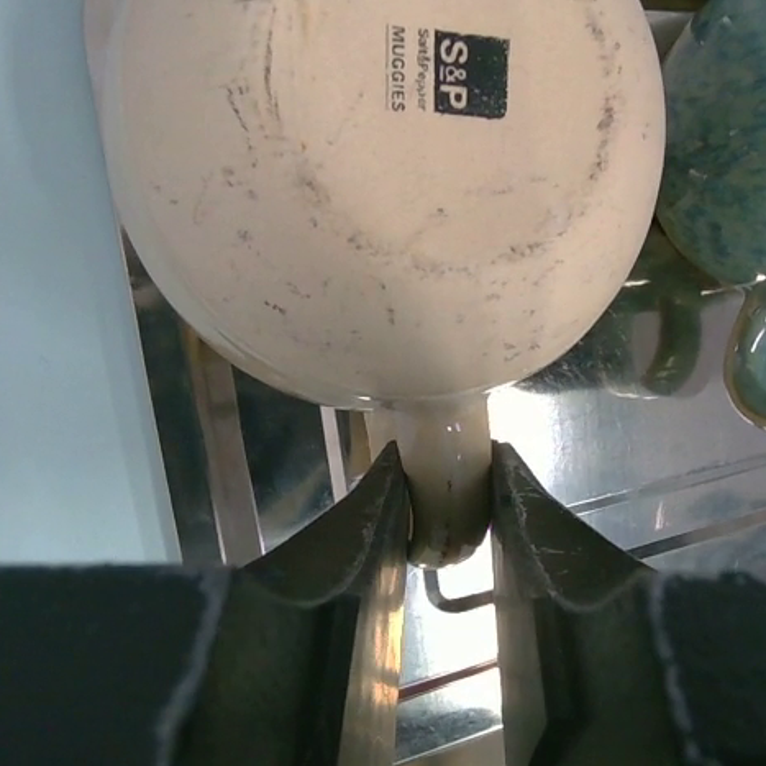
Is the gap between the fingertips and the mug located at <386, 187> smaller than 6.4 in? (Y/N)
Y
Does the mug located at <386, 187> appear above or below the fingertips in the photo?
above
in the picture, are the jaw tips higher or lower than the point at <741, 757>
higher
